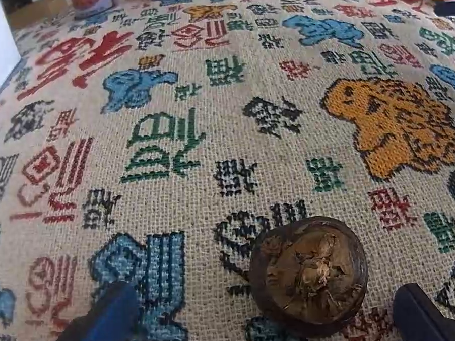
- Which way does the dark brown dried fruit at (309, 276) travel if it's shoved inward, toward the photo's middle, left or right?
- Left
- Suppose the arm on whichever side of the frame is closer handles the dark brown dried fruit at (309, 276). Is that the left-side arm?
- No
